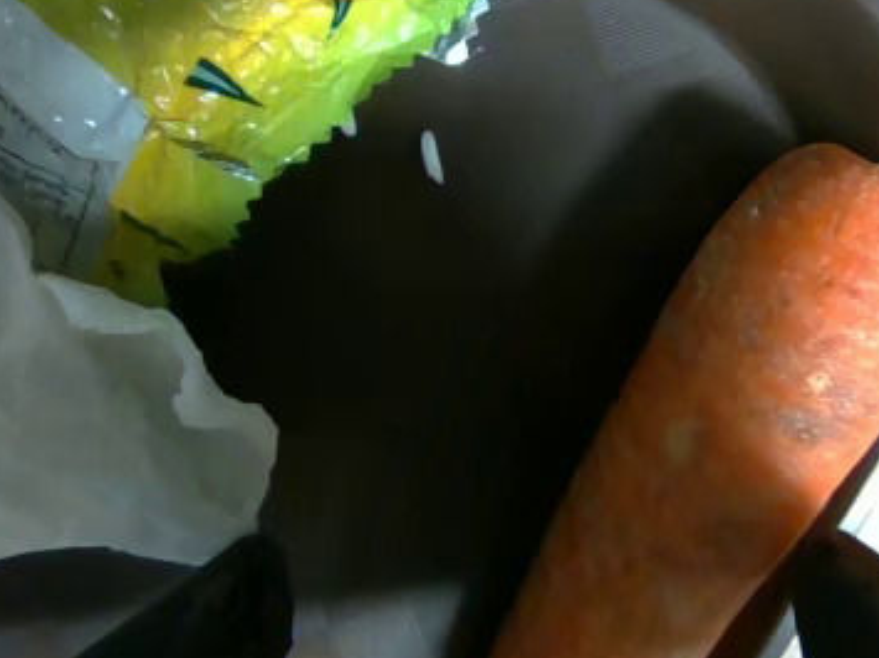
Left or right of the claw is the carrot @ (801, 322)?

right

